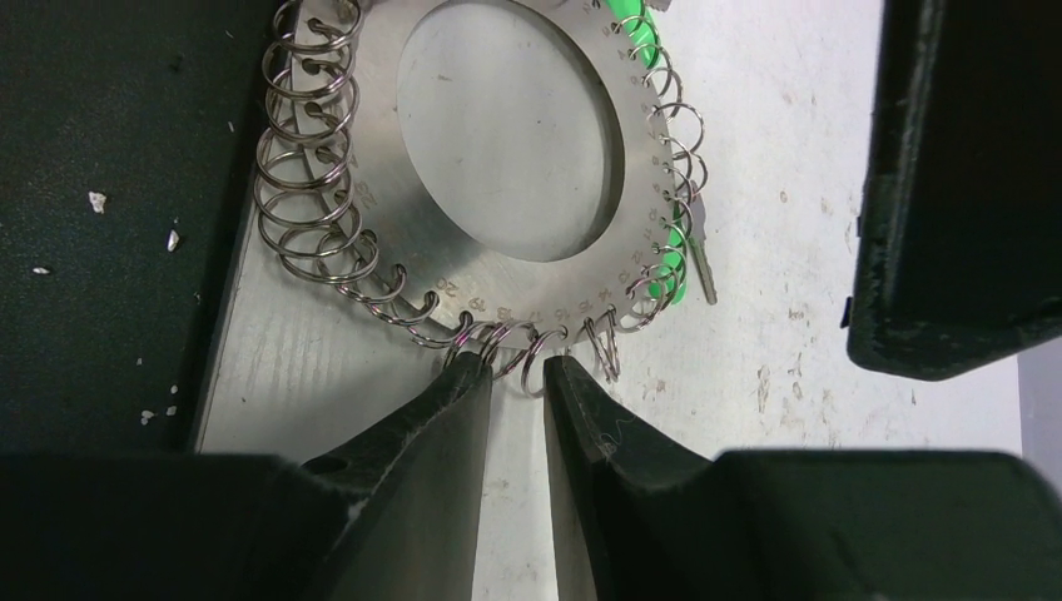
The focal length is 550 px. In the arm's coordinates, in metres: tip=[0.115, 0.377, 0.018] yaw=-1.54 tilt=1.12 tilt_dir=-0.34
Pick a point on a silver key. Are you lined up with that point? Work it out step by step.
Silver key: pixel (698, 203)
Where the gripper would land if lowered straight down: (516, 366)
Gap right in the image: about 0.109 m
Gap up in the image: about 0.070 m
Image right, in the arm's axes = (cos(yaw), sin(yaw)) = (cos(-1.54), sin(-1.54)) = (0.031, -1.000)
Image up, in the arm's axes = (-sin(yaw), cos(yaw)) = (1.000, 0.031)
Move = gap right * image right + gap up * image up = 0.109 * (0.031, -1.000) + 0.070 * (1.000, 0.031) = (0.073, -0.107) m
New position = tip + move = (0.115, 0.377) + (0.073, -0.107) = (0.188, 0.270) m
Length of the move = sqrt(0.073^2 + (-0.107)^2) = 0.130 m
Lined up (within 0.02 m)? 0.130 >= 0.02, so no
